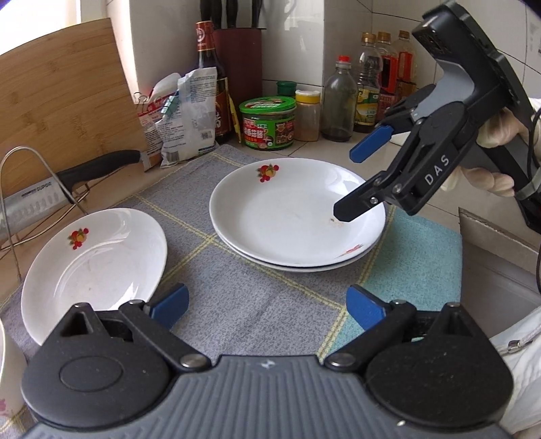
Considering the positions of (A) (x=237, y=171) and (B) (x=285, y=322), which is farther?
(A) (x=237, y=171)

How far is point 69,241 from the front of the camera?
0.762ft

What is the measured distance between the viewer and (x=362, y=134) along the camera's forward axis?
0.510 metres

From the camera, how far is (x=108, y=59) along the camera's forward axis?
25.8 centimetres

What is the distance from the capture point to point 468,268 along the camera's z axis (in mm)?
348

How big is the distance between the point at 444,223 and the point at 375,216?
0.475 ft

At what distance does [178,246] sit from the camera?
25.8cm

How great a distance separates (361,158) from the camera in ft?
0.835

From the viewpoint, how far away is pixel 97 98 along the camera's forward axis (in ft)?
0.865

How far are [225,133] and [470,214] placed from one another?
0.460 m

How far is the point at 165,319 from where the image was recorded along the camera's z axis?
103 millimetres

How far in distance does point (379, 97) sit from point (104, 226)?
576 millimetres

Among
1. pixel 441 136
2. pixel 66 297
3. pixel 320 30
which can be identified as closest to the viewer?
pixel 441 136

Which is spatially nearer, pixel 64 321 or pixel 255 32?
pixel 64 321

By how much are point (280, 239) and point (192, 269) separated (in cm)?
9.2

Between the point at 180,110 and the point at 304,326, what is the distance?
36.6 centimetres

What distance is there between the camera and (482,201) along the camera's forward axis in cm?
32.8

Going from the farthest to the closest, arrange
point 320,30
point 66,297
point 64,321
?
point 320,30, point 66,297, point 64,321

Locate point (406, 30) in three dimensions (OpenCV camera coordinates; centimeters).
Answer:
(44.9, -63.4, 53.3)

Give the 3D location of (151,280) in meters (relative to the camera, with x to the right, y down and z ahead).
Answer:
(-0.100, 0.046, 0.198)

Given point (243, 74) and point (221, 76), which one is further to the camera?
point (243, 74)

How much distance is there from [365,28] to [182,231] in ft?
2.395

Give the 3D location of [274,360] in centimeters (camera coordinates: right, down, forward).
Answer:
(0.2, 3.3, 5.6)
